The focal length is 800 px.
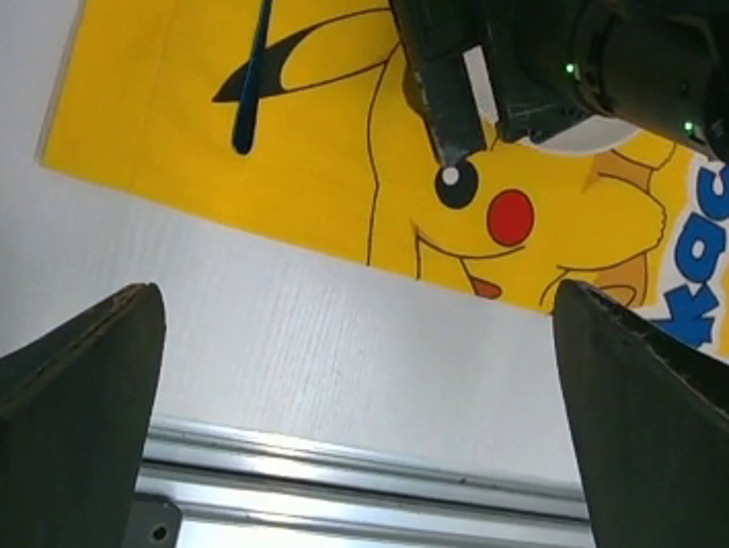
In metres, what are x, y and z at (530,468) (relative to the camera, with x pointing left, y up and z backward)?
(-0.102, -0.119, -0.510)

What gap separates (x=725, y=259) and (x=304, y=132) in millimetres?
326

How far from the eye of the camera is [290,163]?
423 mm

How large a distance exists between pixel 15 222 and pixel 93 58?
8.6cm

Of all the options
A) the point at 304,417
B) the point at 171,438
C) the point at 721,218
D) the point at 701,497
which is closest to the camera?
the point at 701,497

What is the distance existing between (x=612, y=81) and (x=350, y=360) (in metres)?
0.23

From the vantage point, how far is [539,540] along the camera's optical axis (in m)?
0.52

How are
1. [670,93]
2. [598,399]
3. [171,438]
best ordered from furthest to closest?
1. [171,438]
2. [670,93]
3. [598,399]

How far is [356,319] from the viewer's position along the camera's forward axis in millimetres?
449

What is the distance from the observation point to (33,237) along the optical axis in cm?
37.2

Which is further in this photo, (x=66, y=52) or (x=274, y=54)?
(x=274, y=54)

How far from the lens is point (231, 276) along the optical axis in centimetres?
41.6

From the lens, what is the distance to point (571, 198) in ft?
1.65

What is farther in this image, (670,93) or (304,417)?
(304,417)

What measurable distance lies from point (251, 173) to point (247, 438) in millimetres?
138

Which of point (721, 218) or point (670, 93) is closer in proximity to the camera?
point (670, 93)

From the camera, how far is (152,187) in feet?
1.29

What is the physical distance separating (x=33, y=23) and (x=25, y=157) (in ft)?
0.21

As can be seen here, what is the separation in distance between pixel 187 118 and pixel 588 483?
0.32 metres

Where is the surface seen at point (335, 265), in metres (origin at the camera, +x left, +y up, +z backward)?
(0.016, 0.005, -0.440)

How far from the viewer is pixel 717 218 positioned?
1.838ft

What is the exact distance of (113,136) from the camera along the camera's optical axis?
1.254ft

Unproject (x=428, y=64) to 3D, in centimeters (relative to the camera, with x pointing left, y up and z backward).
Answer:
(-2.6, 8.7, -32.8)
